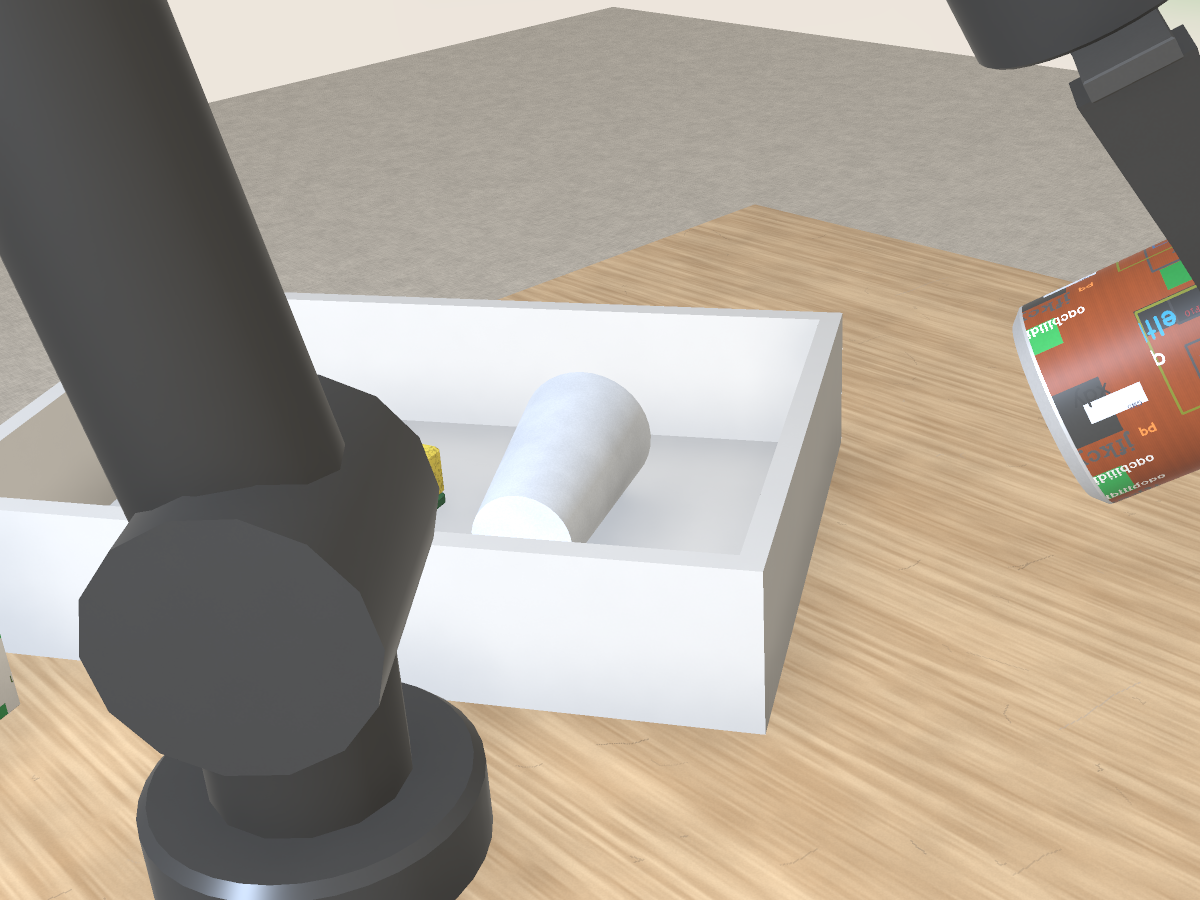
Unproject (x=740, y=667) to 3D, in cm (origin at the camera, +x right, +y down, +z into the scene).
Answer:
(5.4, 8.4, 58.3)

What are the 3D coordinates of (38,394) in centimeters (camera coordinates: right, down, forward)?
(-120.0, -11.9, 322.4)

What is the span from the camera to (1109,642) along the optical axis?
635mm

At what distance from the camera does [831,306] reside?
3.260 ft

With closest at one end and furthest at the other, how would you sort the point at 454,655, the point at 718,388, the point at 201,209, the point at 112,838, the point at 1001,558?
the point at 201,209, the point at 112,838, the point at 454,655, the point at 1001,558, the point at 718,388

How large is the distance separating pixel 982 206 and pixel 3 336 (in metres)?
2.469

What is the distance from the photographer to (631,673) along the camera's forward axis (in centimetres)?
59.7

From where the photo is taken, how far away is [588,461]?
69.4cm

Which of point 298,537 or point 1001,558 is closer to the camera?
point 298,537

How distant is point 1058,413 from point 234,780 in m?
0.287

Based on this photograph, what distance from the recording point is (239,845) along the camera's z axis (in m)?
0.502

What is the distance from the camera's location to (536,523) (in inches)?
26.07

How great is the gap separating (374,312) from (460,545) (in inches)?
11.19

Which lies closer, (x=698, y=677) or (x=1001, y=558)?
(x=698, y=677)

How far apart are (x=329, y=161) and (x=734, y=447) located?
4143 mm

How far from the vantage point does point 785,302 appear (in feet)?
3.297

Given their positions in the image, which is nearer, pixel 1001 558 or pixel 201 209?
pixel 201 209

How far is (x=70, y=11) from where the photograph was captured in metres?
0.393

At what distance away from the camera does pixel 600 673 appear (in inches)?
23.66

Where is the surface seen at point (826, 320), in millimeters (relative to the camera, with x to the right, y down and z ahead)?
(116, -67, 776)

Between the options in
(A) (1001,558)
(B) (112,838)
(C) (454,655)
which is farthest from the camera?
(A) (1001,558)

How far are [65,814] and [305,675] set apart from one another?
18.3cm

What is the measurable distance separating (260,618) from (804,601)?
0.991 feet
